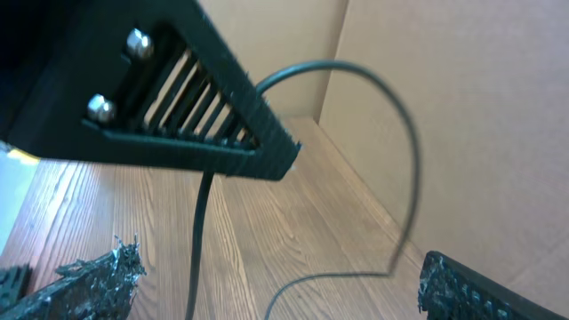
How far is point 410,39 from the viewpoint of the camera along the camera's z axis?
592 mm

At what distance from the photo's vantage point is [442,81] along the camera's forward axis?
1.755 ft

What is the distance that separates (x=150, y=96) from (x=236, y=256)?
0.543 m

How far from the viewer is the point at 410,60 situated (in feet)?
1.966

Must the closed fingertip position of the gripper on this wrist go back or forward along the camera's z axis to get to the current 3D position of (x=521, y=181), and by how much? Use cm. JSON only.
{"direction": "forward", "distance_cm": 33.6}

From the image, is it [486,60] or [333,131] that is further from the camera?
[333,131]

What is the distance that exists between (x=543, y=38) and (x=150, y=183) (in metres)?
0.788

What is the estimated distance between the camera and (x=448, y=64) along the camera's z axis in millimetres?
519

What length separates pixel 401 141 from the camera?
25.82 inches

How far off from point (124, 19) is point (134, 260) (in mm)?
72

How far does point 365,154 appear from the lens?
0.782m

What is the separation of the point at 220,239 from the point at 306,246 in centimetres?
18.5

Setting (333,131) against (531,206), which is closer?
(531,206)

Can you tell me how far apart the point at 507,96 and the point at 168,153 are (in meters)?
0.519

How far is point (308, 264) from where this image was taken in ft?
1.921

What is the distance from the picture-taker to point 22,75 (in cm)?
7.0

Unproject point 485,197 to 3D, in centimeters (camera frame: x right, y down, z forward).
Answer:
(34.6, 6.7, 48.5)

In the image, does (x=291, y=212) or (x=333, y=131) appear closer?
(x=291, y=212)

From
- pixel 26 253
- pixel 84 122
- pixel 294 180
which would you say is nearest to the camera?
pixel 84 122

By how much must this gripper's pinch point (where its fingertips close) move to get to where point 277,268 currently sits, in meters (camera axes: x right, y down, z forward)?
(-0.008, 0.185, 0.477)

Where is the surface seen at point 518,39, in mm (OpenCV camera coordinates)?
(340, -171, 411)

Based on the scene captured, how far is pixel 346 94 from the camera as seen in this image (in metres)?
0.837

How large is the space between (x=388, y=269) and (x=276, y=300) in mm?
243

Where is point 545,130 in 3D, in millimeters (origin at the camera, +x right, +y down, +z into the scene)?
(364, -39, 395)

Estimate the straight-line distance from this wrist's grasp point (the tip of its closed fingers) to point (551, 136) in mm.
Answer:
476

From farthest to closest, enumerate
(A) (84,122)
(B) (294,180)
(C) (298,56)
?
(C) (298,56)
(B) (294,180)
(A) (84,122)

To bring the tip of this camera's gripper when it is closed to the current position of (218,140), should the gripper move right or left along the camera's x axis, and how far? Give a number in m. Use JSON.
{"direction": "left", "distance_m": 0.022}
